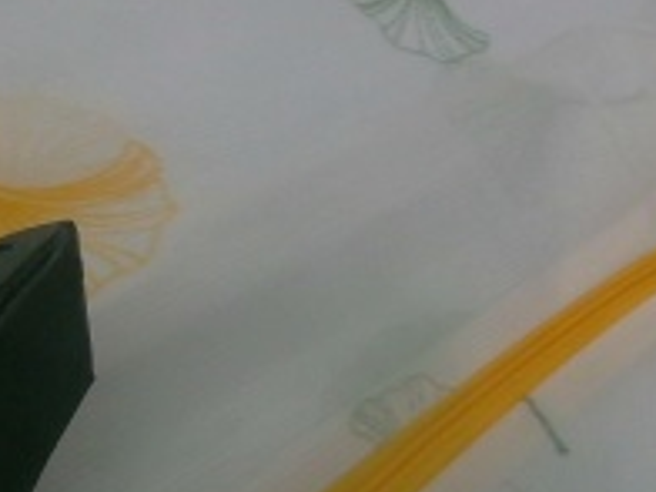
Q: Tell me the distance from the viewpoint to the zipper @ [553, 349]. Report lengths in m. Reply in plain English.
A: The range from the camera to the zipper @ [553, 349] is 0.169m.
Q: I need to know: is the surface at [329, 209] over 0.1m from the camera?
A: Yes.
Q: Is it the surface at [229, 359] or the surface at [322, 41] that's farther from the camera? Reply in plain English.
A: Checking the surface at [229, 359] against the surface at [322, 41], the farther from the camera turns out to be the surface at [322, 41].
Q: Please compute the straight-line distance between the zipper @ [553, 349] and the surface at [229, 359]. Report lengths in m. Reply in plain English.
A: The straight-line distance between the zipper @ [553, 349] and the surface at [229, 359] is 0.077m.
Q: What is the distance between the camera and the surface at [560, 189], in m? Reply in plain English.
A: Along the camera's viewing axis, the surface at [560, 189] is 0.186m out.
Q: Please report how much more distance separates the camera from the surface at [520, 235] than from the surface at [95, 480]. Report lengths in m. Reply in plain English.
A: The range offset of the surface at [520, 235] beyond the surface at [95, 480] is 0.053m.
